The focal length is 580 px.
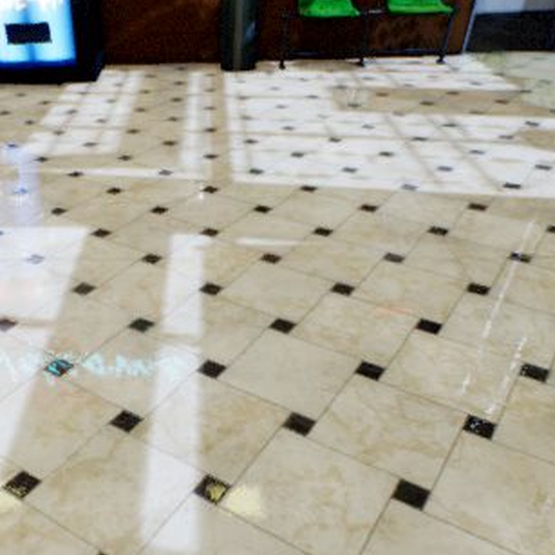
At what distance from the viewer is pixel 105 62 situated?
275 inches

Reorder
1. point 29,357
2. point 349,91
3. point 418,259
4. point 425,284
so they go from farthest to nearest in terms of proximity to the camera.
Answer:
point 349,91, point 418,259, point 425,284, point 29,357

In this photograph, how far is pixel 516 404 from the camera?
229 centimetres

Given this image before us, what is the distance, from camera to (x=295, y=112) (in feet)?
18.0

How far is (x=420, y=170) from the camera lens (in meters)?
4.37

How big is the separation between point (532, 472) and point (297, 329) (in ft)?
3.42

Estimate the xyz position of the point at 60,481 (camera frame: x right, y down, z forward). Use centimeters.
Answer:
(-70, 66, 171)

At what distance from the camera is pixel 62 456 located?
181 cm

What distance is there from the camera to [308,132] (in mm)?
5023

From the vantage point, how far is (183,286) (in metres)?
2.86

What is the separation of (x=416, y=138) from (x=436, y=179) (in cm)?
84

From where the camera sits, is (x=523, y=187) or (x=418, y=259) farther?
(x=523, y=187)

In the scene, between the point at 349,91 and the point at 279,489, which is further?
the point at 349,91

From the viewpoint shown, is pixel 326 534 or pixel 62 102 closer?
pixel 326 534

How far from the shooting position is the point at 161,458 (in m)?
1.86

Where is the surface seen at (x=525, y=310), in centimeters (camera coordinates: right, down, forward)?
(107, 19, 288)

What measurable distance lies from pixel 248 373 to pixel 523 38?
656 centimetres

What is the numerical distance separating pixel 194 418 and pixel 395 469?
70cm

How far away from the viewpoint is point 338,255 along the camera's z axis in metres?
3.24

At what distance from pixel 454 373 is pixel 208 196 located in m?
2.03

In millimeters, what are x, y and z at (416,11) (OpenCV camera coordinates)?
(1223, -2445, 6630)

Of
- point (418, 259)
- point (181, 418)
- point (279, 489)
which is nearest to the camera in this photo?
point (279, 489)

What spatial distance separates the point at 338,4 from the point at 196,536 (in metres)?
6.35
